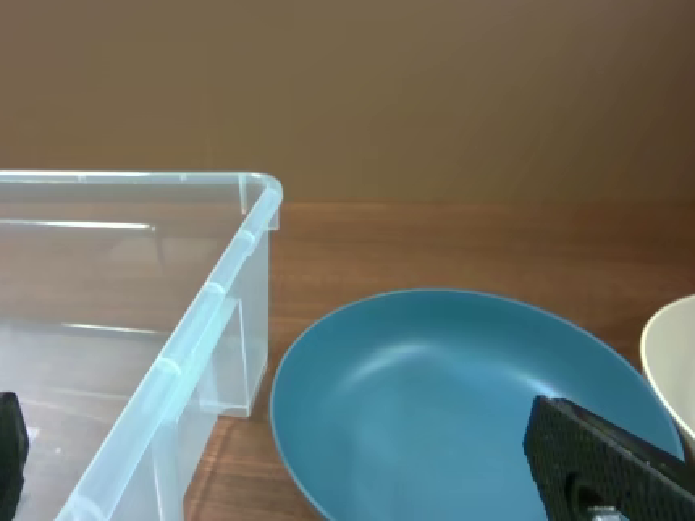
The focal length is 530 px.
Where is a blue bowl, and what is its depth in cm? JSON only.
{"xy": [417, 369], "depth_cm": 36.1}
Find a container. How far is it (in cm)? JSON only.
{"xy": [62, 287], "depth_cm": 41.8}
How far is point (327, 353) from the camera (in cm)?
34.3
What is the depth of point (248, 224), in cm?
29.1
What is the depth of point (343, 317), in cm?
35.4
